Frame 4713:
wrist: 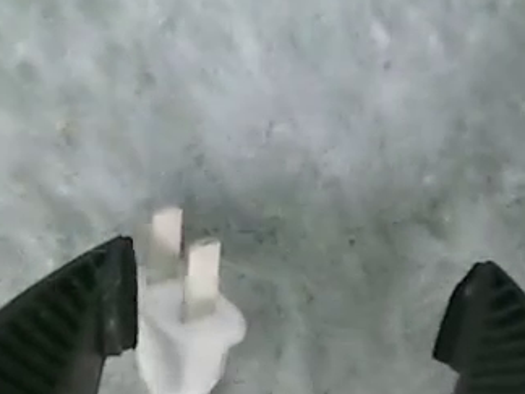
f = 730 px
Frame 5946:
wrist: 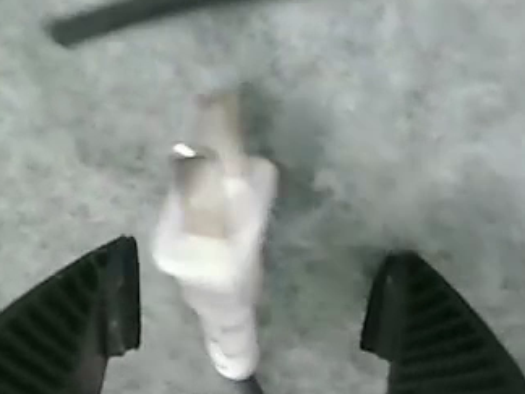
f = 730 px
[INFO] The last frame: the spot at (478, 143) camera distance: 11 cm
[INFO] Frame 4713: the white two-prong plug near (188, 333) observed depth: 13 cm
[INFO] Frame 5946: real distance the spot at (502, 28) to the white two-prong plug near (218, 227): 5 cm
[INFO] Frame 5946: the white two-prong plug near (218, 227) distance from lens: 11 cm
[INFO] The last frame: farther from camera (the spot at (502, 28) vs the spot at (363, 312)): the spot at (363, 312)
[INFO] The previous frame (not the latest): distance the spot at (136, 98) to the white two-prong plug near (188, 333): 4 cm
